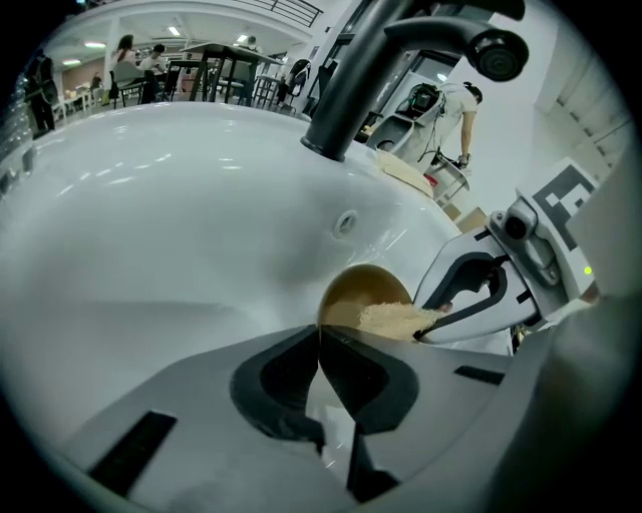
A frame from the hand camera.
Please estimate how far the spot at (x=196, y=331) lies from the spot at (x=353, y=217). I need it in millimetres. Reply in plain English.

A straight line from the spot at (x=196, y=331) to the spot at (x=353, y=217) would be 154 mm long.

Need depth of the spot at (x=295, y=180) from the camera. I need it in millimetres. Reply in plain English.

The spot at (x=295, y=180) lies at roughly 96 mm from the camera.

Depth of the spot at (x=196, y=331) from the viewer, in millimetres? Reply in plain English.

The spot at (x=196, y=331) is at a depth of 81 mm.

What's the spatial distance between the spot at (x=351, y=191) and the spot at (x=446, y=191), in millimetres? Reply in plain English.

The 3D distance between the spot at (x=351, y=191) and the spot at (x=446, y=191) comes to 1937 mm.

